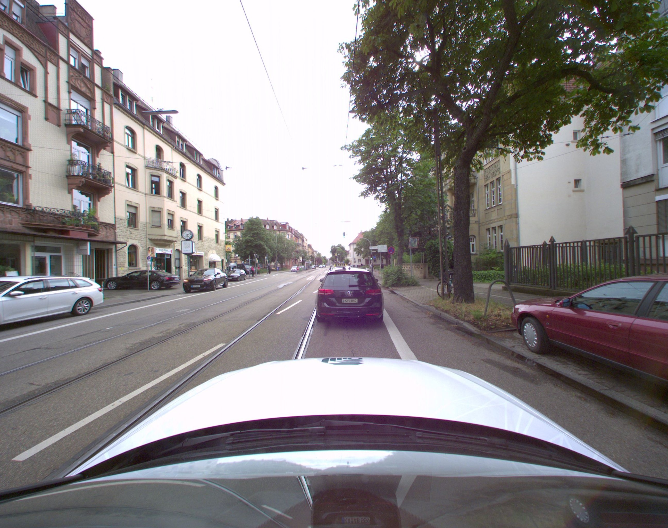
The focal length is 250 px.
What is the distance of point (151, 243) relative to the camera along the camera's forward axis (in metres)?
24.3

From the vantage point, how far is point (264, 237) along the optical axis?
59059 mm

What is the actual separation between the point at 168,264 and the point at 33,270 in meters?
12.3

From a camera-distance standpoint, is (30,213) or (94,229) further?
(94,229)

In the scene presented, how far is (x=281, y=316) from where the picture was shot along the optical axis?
756cm

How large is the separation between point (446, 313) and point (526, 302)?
2.82 m

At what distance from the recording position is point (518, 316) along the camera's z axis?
190 inches

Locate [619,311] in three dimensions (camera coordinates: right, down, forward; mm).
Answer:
(3538, 611, 3143)

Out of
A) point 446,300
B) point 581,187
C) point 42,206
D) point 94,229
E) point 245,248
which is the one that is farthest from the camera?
point 245,248

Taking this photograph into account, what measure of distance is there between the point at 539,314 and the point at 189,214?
35.6 meters

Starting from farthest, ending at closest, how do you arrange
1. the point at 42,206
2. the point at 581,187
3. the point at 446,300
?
1. the point at 581,187
2. the point at 42,206
3. the point at 446,300

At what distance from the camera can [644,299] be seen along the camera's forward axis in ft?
9.47

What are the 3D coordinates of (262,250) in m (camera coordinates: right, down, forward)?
(-18.03, -2.84, 59.20)

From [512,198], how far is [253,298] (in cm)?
2037

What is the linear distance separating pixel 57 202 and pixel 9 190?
10.0ft

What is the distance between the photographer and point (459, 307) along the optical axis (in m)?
7.56

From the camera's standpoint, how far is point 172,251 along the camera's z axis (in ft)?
90.8

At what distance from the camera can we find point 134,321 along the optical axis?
302 inches

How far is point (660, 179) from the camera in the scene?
1090cm

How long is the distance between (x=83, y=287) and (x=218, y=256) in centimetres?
2894

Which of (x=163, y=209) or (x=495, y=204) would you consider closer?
(x=495, y=204)

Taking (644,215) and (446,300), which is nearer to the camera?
(446,300)

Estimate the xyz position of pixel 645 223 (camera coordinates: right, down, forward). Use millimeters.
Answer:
(13903, -1749, 11329)
